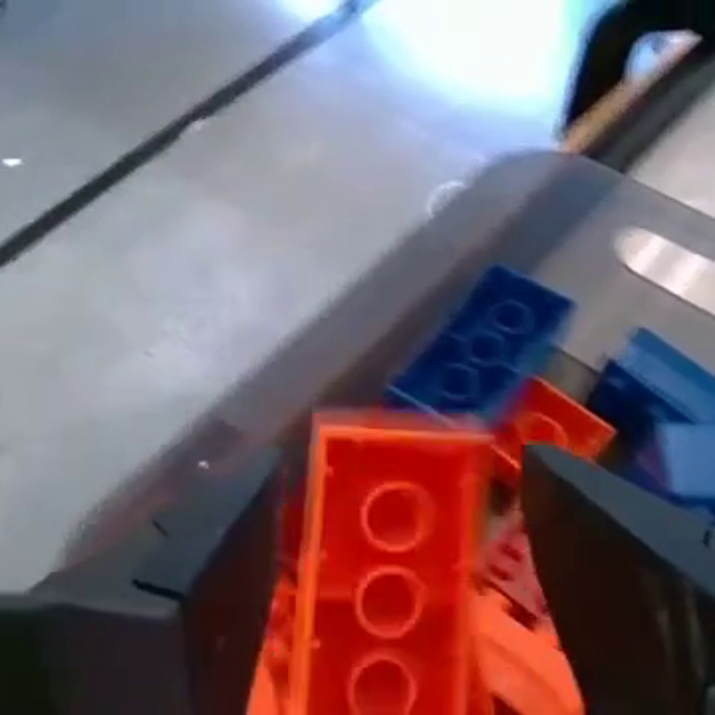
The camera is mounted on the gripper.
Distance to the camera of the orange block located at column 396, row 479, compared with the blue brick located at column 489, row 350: closer.
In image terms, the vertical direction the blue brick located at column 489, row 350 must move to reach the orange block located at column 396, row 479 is down.
